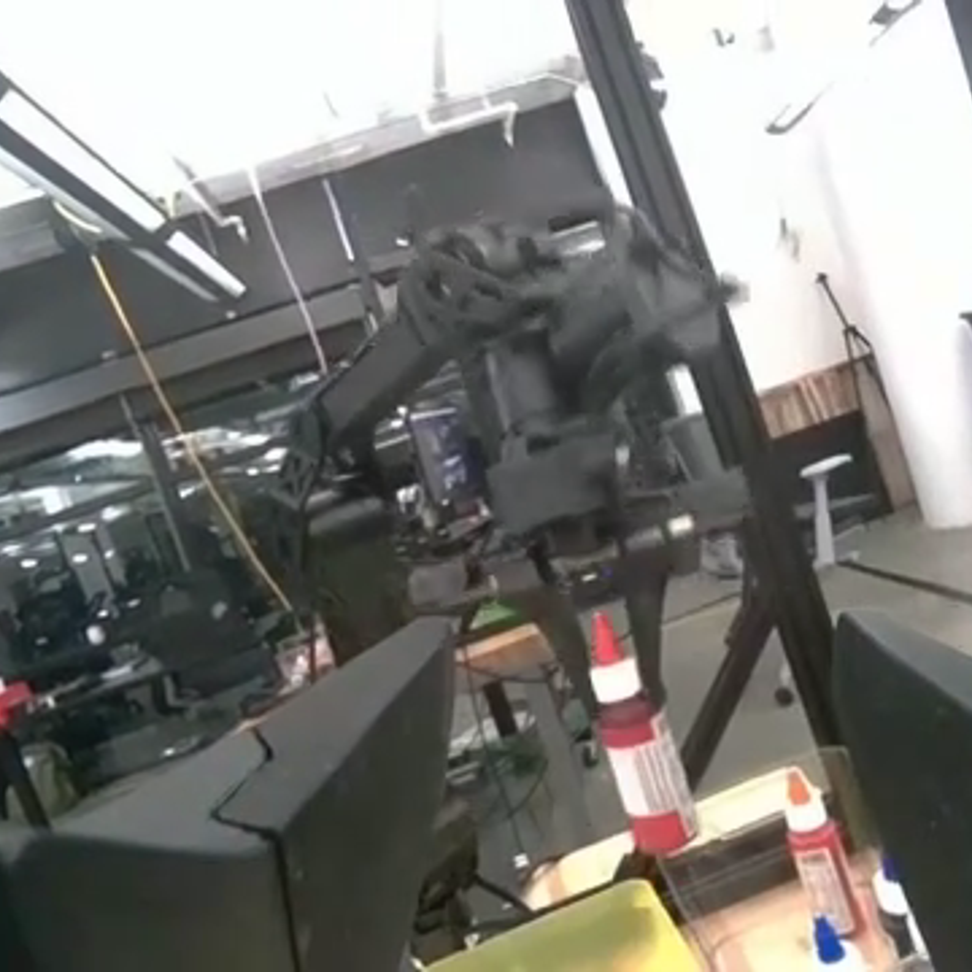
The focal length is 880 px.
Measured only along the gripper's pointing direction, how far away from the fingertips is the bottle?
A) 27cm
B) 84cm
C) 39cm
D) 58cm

A)

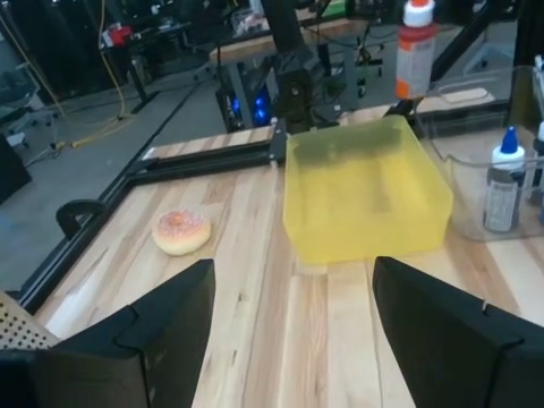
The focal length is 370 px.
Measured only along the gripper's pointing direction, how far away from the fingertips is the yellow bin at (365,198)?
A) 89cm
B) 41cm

B)

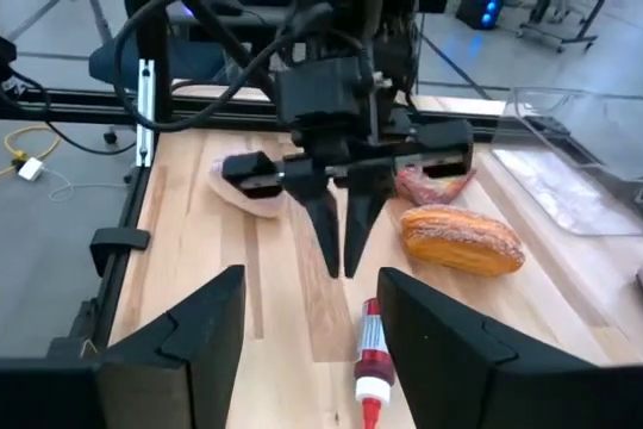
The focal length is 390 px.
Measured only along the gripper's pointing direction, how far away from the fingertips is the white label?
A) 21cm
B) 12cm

A)

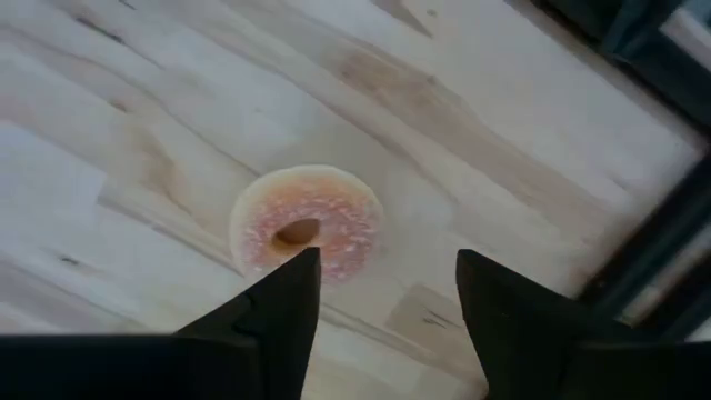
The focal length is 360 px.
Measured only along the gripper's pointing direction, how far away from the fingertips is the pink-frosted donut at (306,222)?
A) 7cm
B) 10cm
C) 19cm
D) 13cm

B)

